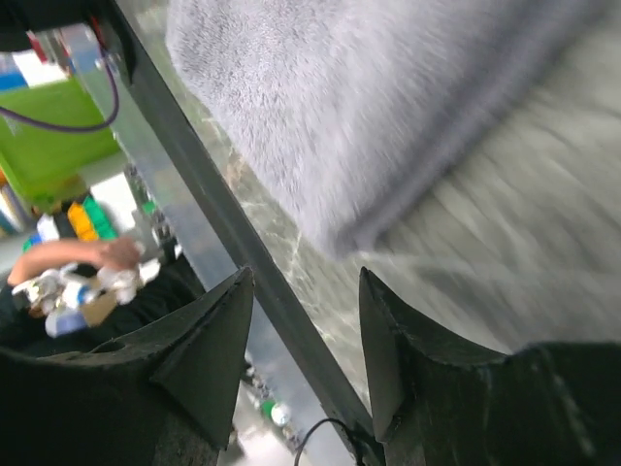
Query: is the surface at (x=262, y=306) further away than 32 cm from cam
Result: yes
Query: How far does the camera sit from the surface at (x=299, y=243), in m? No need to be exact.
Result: ~0.25 m
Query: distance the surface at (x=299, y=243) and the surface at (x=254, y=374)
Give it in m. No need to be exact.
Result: ~0.64 m
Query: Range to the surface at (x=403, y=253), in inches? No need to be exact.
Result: ~6 in
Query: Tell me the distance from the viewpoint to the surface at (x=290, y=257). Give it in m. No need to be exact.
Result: ~0.28 m
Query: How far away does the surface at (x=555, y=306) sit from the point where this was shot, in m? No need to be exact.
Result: ~0.11 m
